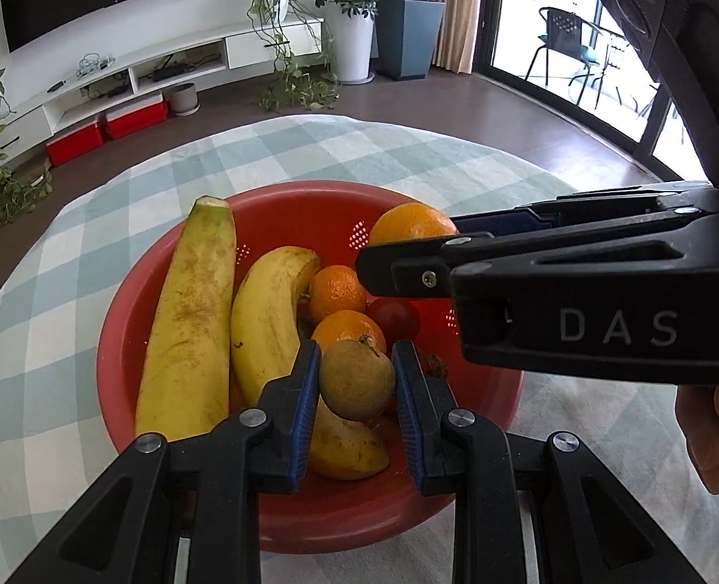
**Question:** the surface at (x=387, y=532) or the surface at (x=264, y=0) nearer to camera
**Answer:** Looks like the surface at (x=387, y=532).

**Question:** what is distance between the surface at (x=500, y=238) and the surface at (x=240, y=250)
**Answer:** About 16.7 cm, straight-line.

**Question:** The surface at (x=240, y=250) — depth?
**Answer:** Somewhere near 20.9 cm.

